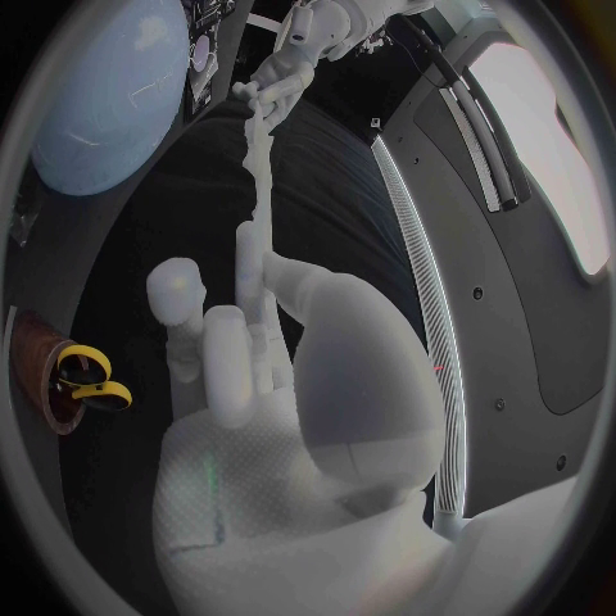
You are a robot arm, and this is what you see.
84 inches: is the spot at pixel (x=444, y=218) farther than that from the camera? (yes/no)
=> No.
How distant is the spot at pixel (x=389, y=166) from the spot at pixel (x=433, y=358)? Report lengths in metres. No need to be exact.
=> That's roughly 1.99 metres.
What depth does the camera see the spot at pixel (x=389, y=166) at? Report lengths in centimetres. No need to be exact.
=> Around 184 centimetres.
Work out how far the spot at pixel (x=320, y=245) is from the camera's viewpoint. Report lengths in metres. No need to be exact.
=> Looks like 0.90 metres.
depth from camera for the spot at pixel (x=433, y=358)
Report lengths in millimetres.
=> It's 1084 millimetres away.
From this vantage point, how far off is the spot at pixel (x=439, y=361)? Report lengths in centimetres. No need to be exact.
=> The depth is 103 centimetres.
